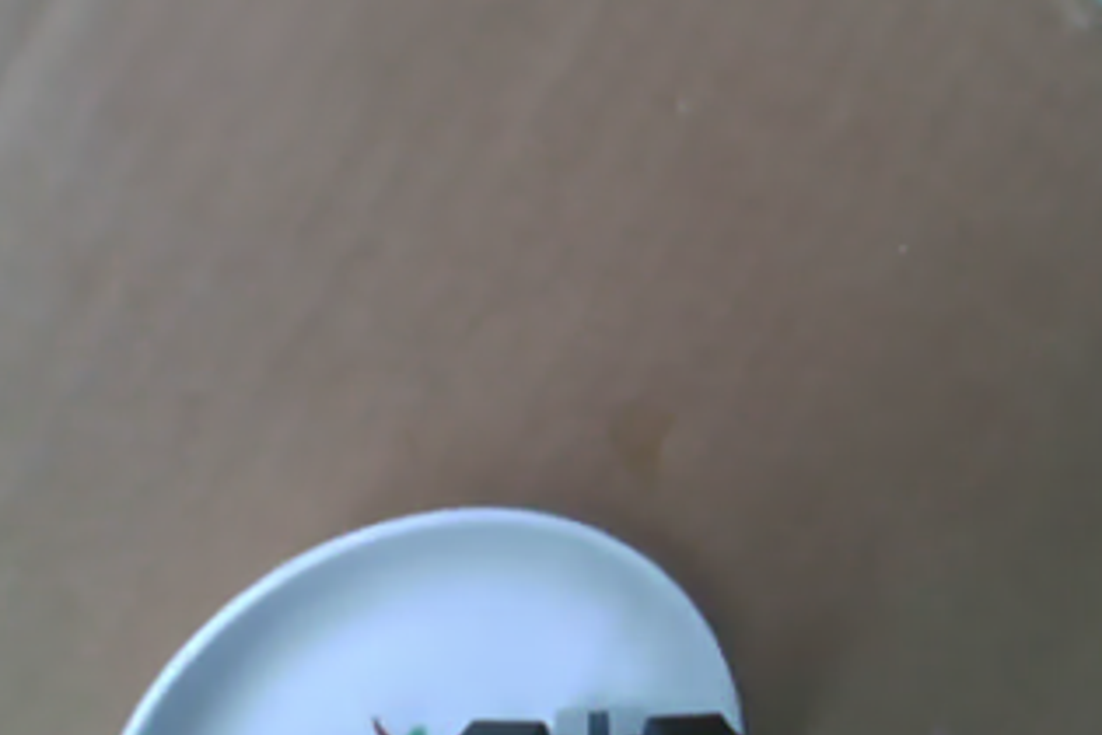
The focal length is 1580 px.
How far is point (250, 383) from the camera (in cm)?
23.0
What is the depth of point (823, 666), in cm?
27.9
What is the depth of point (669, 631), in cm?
24.7
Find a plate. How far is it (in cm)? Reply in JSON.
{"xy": [474, 614], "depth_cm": 24.3}
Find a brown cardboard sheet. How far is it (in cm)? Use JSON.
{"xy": [386, 120], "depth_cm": 22.9}
